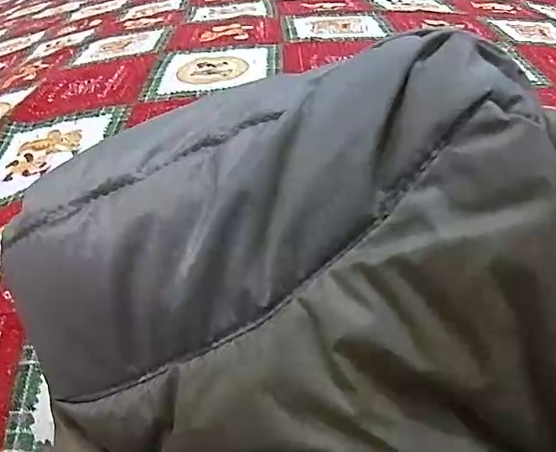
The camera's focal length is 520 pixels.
* **the large grey padded jacket at <389, 267> depth (cm):** 8.5
* **camera-nearest of the point at <66, 343> and the point at <440, 180>:** point at <440, 180>
* **straight-line distance the point at <440, 180> to the large grey padded jacket at <389, 267> (cm):** 1.8
* **the point at <385, 317> z-depth (cm):** 8.5
* **the point at <47, 313> distance to camera (cm):** 11.0
* **depth to the point at <453, 174> (cm):** 8.5
* **depth separation the point at <243, 99> to the point at <543, 28> (cm):** 33.9
